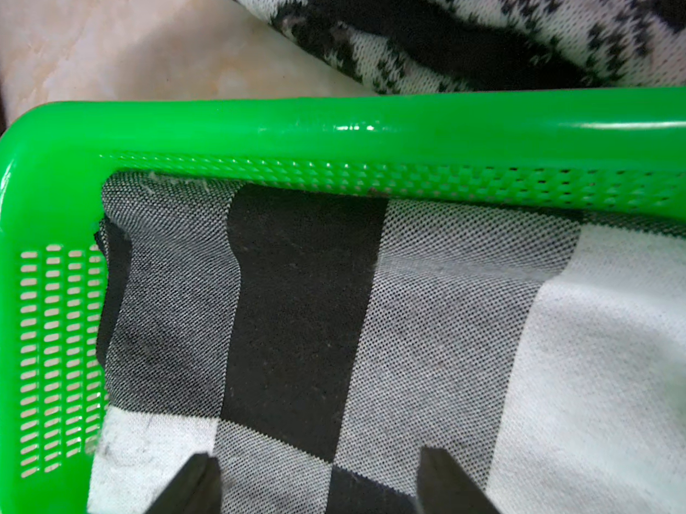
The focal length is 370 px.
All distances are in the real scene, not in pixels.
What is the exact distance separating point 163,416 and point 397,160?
0.200 m

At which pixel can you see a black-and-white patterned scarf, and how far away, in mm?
[525,16], 168 mm

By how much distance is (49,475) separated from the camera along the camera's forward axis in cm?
20.6

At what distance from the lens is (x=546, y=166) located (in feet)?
0.400

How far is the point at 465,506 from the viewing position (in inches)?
2.91

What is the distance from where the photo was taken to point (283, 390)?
20.7 cm

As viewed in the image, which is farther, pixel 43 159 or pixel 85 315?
pixel 85 315

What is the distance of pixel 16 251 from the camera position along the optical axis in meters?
0.188

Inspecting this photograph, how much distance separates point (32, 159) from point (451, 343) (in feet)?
0.743

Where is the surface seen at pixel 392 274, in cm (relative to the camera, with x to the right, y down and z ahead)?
(2.3, 0.8, 18.2)

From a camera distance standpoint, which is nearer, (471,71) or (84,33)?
(471,71)

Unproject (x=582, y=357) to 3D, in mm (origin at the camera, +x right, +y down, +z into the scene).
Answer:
(99, 40, 163)

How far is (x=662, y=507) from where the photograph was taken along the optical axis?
0.156 m

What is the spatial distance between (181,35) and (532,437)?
0.313 m

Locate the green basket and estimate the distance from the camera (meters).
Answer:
(353, 118), 0.126 meters

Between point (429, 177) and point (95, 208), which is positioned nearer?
point (429, 177)

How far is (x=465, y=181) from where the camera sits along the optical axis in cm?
14.3

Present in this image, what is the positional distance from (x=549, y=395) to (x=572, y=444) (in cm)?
2.1

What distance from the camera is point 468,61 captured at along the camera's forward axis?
0.602 feet
